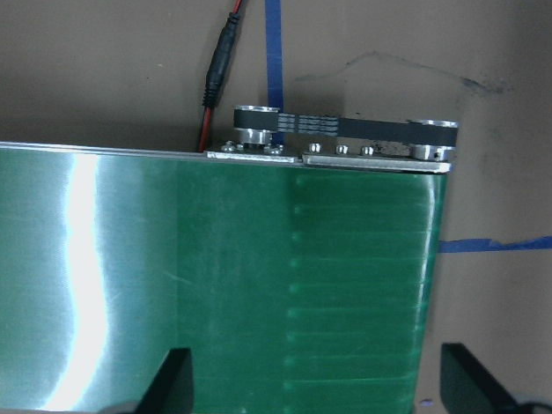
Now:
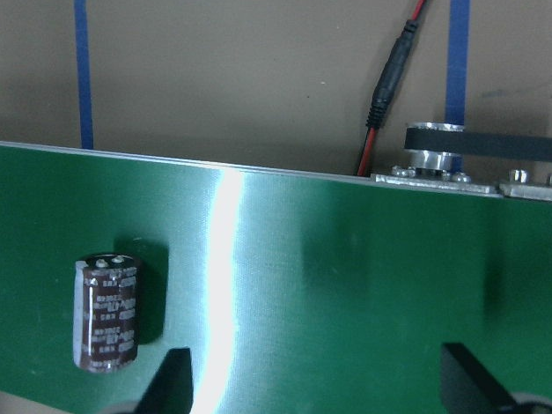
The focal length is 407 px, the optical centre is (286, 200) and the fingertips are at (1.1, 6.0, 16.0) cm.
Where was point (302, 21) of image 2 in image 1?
[136, 7]
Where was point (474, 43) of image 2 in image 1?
[286, 35]
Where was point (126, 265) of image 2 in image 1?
out of view
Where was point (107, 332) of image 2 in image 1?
out of view
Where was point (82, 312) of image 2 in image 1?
out of view
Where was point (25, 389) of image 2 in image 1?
out of view
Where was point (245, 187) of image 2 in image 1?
[97, 169]
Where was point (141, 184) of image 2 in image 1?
[0, 171]
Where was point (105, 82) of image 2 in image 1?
out of view
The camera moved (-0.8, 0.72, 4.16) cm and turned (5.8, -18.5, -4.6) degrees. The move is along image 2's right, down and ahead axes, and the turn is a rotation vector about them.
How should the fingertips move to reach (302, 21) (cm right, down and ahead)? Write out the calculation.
Match in image 1: (136, 7)
Lens distortion: small
Without the rotation = (136, 7) rotated by (-5.8, 18.5, 4.6) degrees = (289, 59)
Parallax in y = 59 - 21 = 38 px
Pixels from centre = 59 - 200 = -141 px
Depth = (focal length · move down - pixels from centre · move ahead) / parallax = (407 · 0.72 - (-141) · 4.16) / 38 = (293.04 - (-586.56)) / 38 = 879.6 / 38 = 23.1 cm
Right of the camera = (x - centre x) · depth / focal length = (302 - 286) · 23.1 / 407 = 0.9 cm
Down from the camera = (y - centre y) · depth / focal length = (21 - 200) · 23.1 / 407 = -10.2 cm
From the fingertips = (right, down, depth) - fingertips = (0.9, -10.2, 23.1) - (1.1, 6.0, 16.0) = (-0.2, -16.2, 7.1) cm
If I closed now, would that point be between the fingertips? no
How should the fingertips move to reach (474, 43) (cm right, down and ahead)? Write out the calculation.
Match in image 1: (286, 35)
Lens distortion: small
Without the rotation = (286, 35) rotated by (-5.8, 18.5, 4.6) degrees = (432, 79)
Parallax in x = 432 - 474 = -42 px
Pixels from centre = 432 - 286 = 146 px
Depth = (focal length · move right - pixels from centre · move ahead) / parallax = (407 · (-0.8) - 146 · 4.16) / (-42) = (-325.6 - 607.36) / (-42) = -932.96 / (-42) = 22.2 cm
Right of the camera = (x - centre x) · depth / focal length = (474 - 286) · 22.2 / 407 = 10.3 cm
Down from the camera = (y - centre y) · depth / focal length = (43 - 200) · 22.2 / 407 = -8.6 cm
From the fingertips = (right, down, depth) - fingertips = (10.3, -8.6, 22.2) - (1.1, 6.0, 16.0) = (9.2, -14.6, 6.2) cm
If I closed now, would that point be between the fingertips? no
